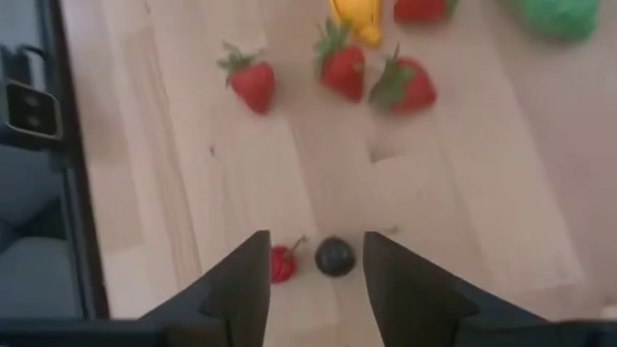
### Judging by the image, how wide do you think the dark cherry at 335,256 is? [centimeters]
Approx. 2.5 cm

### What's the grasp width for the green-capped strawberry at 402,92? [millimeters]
Approx. 35 mm

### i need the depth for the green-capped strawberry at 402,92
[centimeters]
Approx. 21.0 cm

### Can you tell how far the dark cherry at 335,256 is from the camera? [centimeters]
Approx. 21.8 cm

